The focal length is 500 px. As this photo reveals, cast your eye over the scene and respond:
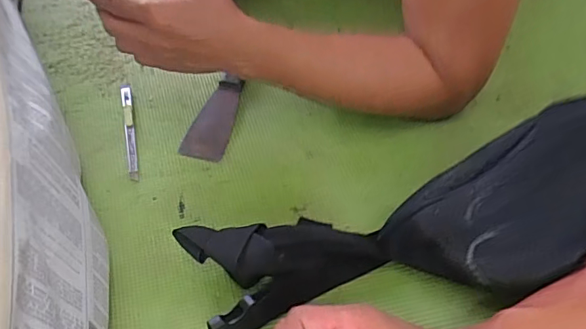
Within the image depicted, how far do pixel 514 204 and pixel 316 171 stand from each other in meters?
0.18

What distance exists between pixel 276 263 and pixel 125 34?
261mm

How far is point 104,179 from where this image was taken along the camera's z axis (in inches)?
19.47

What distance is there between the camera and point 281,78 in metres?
0.50

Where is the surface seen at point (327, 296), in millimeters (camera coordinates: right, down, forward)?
(29, 115, 433)

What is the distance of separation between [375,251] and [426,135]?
0.17m

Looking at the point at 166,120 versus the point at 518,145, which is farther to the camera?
the point at 166,120

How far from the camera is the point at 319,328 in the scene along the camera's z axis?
33.3 cm

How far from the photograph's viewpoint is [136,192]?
1.613 ft

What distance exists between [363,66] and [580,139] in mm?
187

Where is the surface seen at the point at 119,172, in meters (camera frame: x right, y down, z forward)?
(-0.181, 0.008, 0.504)

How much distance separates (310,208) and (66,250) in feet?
0.76

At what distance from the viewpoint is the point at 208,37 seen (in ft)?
1.52

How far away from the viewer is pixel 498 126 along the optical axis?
57.5cm

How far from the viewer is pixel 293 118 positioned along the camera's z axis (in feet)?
1.77

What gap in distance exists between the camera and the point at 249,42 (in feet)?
1.56

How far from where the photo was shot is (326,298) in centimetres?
43.2

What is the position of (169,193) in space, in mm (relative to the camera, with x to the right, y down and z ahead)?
(-124, 29, 492)

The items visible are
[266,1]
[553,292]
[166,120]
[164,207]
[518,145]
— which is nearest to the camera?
[553,292]

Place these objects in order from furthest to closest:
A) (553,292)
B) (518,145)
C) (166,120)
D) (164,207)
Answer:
(166,120), (164,207), (518,145), (553,292)

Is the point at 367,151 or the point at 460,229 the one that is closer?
the point at 460,229

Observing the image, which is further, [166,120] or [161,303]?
[166,120]

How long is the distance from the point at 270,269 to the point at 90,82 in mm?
349
